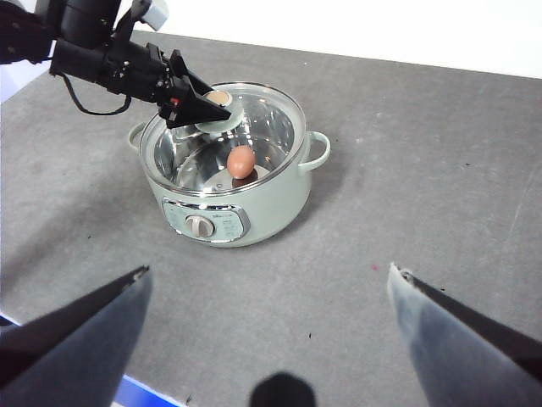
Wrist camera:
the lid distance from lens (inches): 24
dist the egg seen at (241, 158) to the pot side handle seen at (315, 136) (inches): 5
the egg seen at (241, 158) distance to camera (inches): 23
